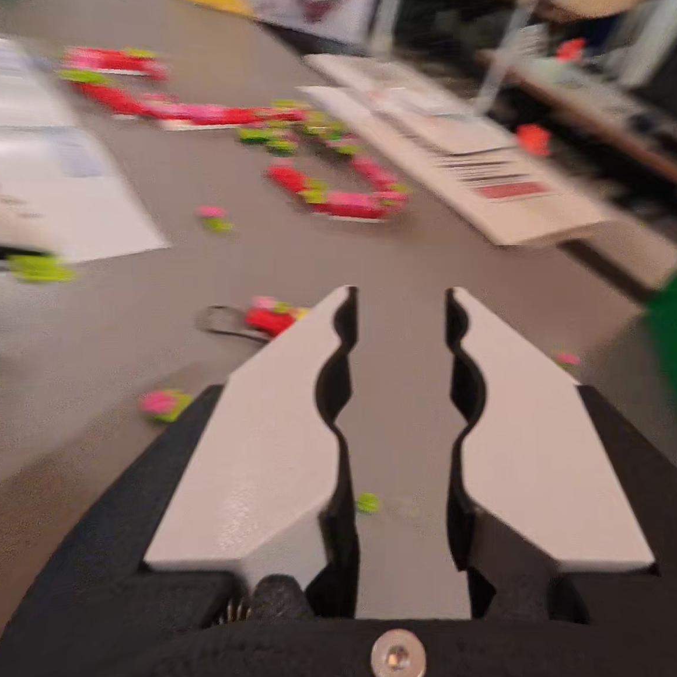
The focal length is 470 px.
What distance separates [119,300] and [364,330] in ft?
0.383

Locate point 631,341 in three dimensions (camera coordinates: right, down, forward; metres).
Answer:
(0.220, 0.002, 0.323)

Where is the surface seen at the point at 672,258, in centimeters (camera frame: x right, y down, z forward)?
(35.8, -8.6, 45.7)

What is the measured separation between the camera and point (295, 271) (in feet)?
0.905

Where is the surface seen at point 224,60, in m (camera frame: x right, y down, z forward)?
(-0.105, -0.269, 0.471)

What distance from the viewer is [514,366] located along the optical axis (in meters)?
0.096

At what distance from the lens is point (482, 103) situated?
1.756 feet

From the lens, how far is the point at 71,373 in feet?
0.649

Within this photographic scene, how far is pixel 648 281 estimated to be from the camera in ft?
1.309

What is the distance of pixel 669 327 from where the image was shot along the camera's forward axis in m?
0.312

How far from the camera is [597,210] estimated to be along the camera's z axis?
48.3 centimetres

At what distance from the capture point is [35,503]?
0.534 feet

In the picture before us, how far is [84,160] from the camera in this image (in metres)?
0.295

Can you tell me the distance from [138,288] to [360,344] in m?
0.109

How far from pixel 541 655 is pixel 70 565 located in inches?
2.41

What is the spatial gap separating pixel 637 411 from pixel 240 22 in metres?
0.593

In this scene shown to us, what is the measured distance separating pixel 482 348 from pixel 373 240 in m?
0.230
